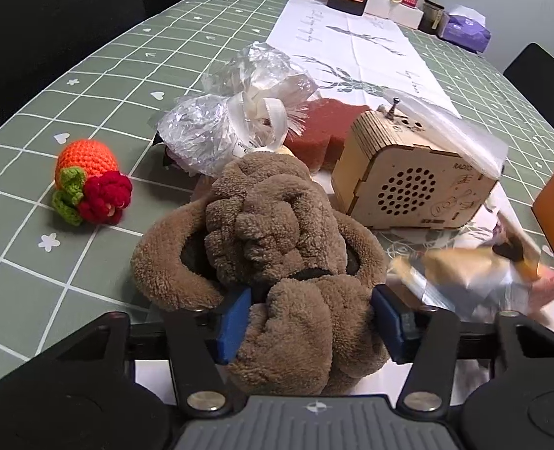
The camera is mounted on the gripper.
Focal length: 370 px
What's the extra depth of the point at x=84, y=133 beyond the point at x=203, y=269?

87 millimetres

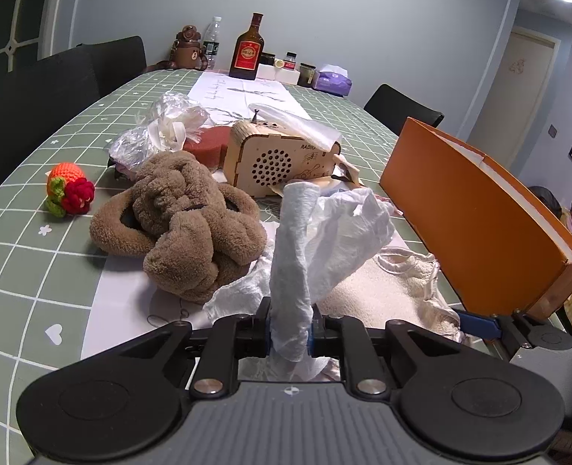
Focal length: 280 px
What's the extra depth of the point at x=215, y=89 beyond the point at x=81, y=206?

450 millimetres

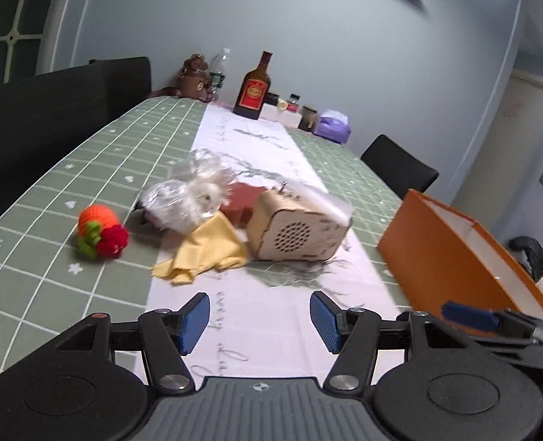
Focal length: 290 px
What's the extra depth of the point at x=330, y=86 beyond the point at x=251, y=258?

791 millimetres

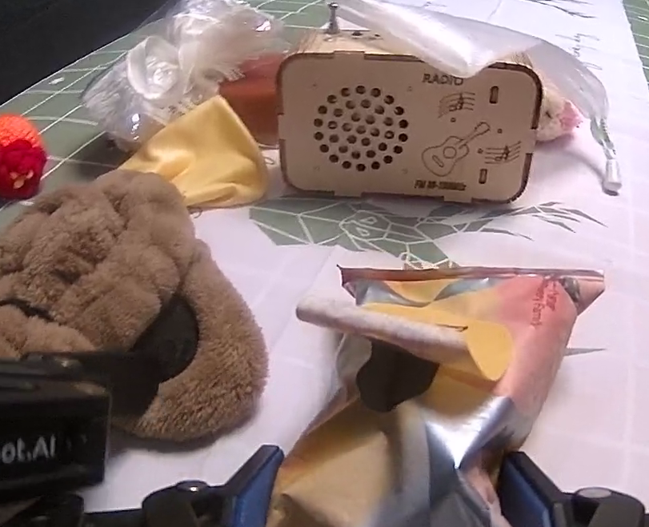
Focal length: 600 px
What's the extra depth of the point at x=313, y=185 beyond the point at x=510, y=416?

161 millimetres

